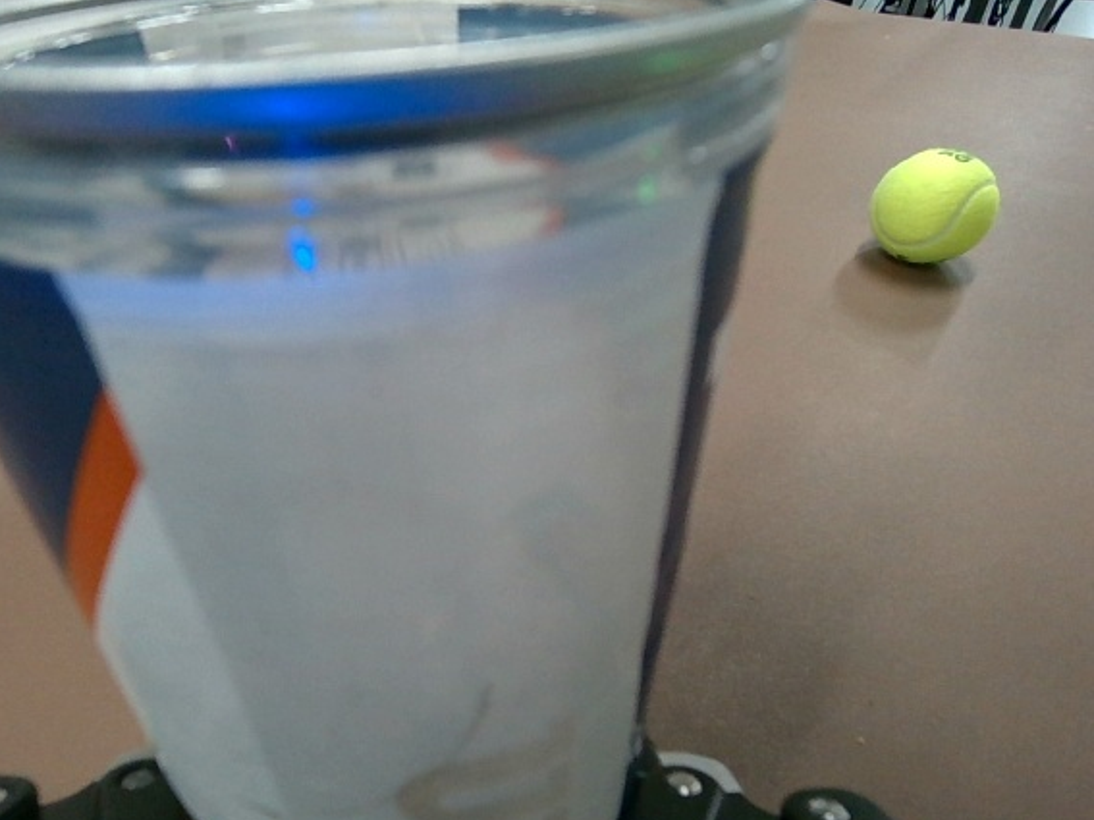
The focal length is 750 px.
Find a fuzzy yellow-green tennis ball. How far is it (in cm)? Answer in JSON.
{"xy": [936, 199], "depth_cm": 43.6}
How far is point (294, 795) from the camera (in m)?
0.084
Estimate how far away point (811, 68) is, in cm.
79.8
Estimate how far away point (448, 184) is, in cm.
6.1
